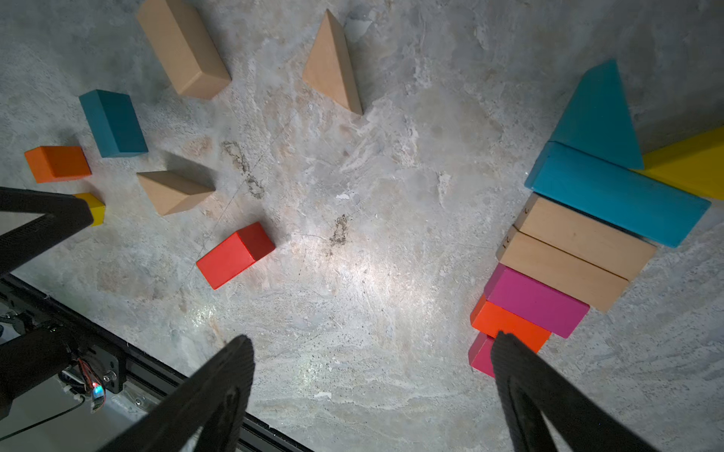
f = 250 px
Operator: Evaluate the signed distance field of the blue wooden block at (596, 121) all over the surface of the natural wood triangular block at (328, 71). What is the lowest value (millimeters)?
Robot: About 123 millimeters.
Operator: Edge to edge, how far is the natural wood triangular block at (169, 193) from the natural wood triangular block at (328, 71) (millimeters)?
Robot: About 129 millimeters.
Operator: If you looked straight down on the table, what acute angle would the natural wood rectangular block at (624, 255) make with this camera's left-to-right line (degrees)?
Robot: About 21°.
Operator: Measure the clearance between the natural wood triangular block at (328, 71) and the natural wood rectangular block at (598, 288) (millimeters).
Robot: About 128 millimeters.
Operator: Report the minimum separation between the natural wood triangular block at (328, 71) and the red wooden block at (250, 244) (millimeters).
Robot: About 117 millimeters.
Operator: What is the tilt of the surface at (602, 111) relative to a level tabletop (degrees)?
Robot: About 7°.
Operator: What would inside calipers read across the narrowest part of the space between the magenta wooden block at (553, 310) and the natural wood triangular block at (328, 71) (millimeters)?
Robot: About 142 millimeters.
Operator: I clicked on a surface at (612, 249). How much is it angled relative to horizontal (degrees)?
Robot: About 7°.
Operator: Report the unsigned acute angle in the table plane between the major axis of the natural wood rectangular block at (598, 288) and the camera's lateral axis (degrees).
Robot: About 22°.
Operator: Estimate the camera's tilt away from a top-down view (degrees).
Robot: About 20°.
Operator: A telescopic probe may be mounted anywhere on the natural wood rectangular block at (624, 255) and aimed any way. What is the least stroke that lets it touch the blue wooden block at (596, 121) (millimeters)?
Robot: About 31 millimeters.
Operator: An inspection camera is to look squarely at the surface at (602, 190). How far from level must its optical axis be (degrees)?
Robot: About 78°.
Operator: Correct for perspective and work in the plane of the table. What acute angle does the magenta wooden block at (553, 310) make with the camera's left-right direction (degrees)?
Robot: About 21°.
